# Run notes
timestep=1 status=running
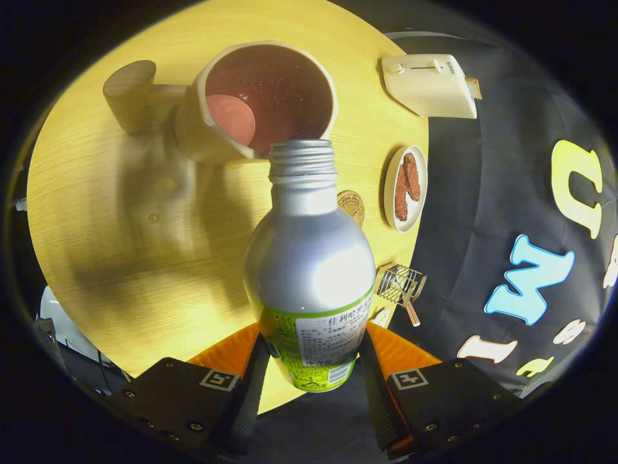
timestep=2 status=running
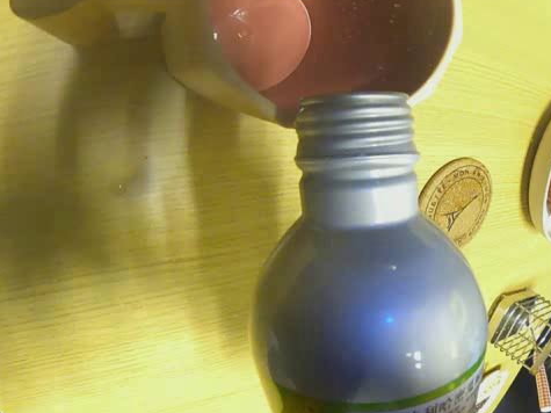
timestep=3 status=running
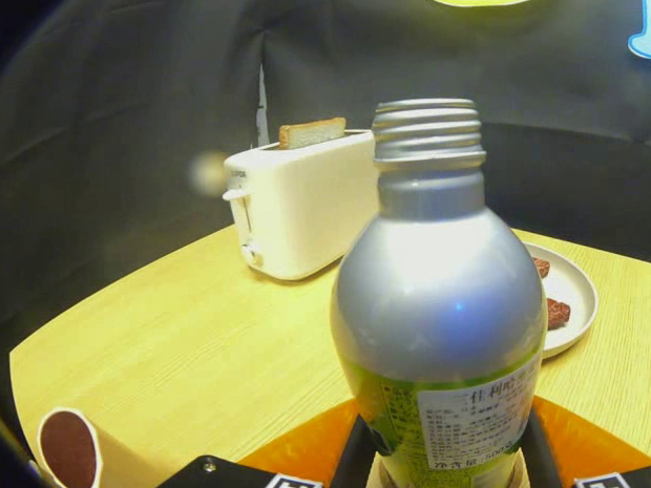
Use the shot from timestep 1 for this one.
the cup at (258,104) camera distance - 152 millimeters
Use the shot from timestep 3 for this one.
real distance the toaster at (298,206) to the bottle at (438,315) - 328 millimeters
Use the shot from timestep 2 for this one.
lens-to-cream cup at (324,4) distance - 165 millimeters
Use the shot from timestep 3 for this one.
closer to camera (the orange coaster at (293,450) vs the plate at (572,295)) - The orange coaster
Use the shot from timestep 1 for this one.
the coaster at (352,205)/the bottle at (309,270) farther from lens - The coaster
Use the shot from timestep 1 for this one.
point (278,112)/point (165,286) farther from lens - Point (165,286)
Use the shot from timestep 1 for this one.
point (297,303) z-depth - 73 millimeters
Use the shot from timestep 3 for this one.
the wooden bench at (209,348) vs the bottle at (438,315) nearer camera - The bottle
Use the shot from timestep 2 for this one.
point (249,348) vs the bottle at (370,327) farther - Point (249,348)
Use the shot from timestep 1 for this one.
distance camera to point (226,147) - 82 millimeters
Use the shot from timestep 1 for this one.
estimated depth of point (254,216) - 214 millimeters
